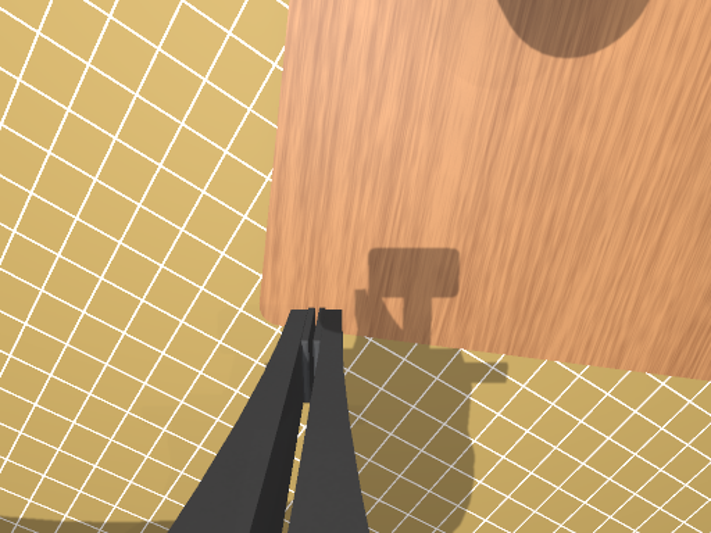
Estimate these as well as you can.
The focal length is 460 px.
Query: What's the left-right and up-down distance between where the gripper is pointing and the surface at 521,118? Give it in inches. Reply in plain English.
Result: Adjust 3.9 inches to the right and 1.8 inches up.
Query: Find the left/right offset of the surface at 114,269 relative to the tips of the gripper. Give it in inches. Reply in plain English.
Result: Close to 5.2 inches to the left.
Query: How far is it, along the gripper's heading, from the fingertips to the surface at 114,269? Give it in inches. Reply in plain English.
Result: I'd say 5.9 inches.
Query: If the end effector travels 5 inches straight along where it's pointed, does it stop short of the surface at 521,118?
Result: yep
